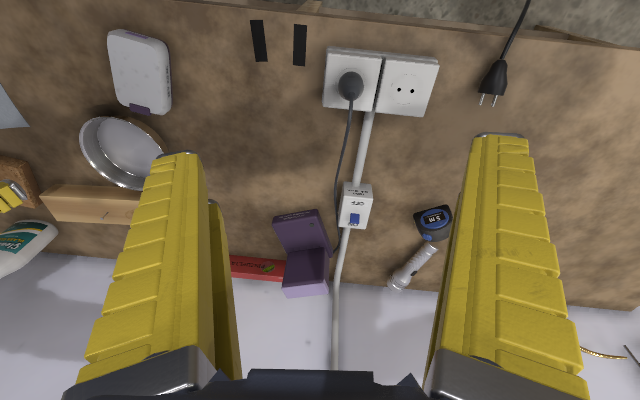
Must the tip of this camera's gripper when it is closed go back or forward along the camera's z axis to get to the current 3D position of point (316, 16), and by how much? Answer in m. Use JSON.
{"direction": "forward", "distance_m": 0.259}

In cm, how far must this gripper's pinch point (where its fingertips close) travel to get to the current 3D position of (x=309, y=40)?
35.6

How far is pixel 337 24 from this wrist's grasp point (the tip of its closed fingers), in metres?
0.354

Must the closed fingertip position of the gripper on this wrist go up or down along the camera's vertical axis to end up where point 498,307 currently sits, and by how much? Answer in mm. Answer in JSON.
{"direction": "down", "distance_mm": 33}

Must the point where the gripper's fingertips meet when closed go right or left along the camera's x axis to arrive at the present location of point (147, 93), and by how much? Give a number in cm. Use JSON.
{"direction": "left", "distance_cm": 27.3}

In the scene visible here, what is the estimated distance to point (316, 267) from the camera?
60.5 cm

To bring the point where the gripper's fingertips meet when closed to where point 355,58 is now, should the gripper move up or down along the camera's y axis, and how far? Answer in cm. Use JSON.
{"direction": "up", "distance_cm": 18.3}

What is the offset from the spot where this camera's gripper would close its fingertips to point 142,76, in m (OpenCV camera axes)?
(-0.271, -0.174, 0.288)

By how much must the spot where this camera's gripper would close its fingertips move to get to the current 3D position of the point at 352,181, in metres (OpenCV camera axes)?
(0.056, -0.025, 0.413)

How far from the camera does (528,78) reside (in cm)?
43.9

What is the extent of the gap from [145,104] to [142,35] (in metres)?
0.098

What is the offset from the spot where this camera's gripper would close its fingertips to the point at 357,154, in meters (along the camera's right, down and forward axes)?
(0.061, -0.071, 0.377)

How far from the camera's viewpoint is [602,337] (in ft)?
2.363

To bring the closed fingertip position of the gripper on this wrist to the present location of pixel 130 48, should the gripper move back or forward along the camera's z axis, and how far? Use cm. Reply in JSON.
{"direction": "forward", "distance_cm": 26.5}

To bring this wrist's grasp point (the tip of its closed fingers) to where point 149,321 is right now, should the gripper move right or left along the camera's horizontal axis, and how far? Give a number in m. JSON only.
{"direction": "left", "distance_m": 0.045}

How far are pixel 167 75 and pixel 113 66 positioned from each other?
7.2 centimetres

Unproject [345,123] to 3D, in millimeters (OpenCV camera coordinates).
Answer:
(44, -131, 500)

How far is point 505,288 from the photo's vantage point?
65 millimetres

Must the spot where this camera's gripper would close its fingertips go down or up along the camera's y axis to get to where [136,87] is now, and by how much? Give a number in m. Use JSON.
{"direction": "up", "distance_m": 0.162}

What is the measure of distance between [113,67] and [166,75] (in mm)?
72
